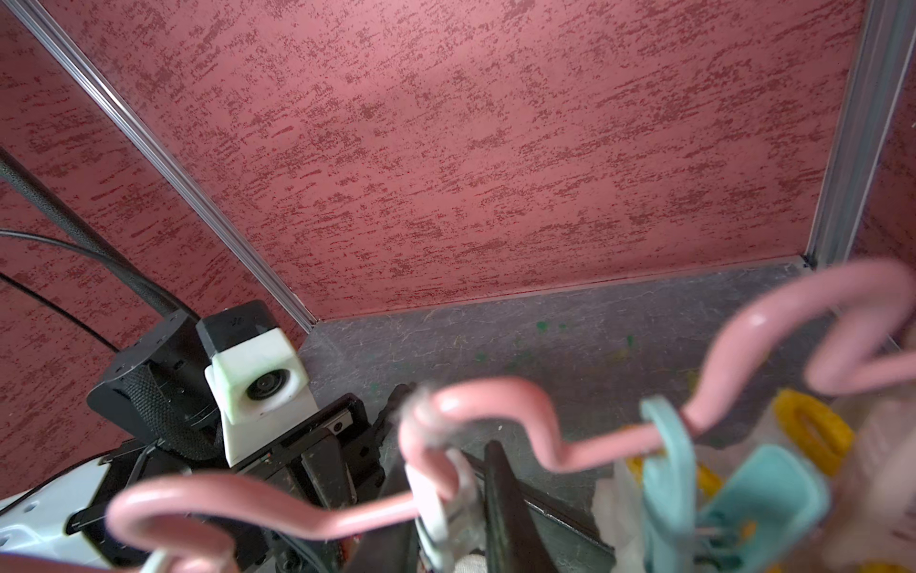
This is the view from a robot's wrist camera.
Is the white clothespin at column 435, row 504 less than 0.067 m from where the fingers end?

yes

